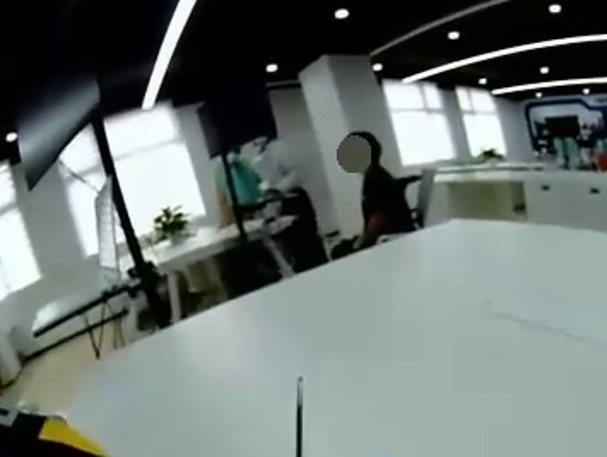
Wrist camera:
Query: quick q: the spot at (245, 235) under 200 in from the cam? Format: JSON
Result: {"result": true}
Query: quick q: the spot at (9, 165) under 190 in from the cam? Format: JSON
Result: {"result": true}
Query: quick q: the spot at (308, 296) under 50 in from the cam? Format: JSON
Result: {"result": true}
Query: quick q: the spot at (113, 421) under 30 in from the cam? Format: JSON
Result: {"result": true}
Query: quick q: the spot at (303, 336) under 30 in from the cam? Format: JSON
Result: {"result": true}
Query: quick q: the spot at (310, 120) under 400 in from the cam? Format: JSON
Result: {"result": true}
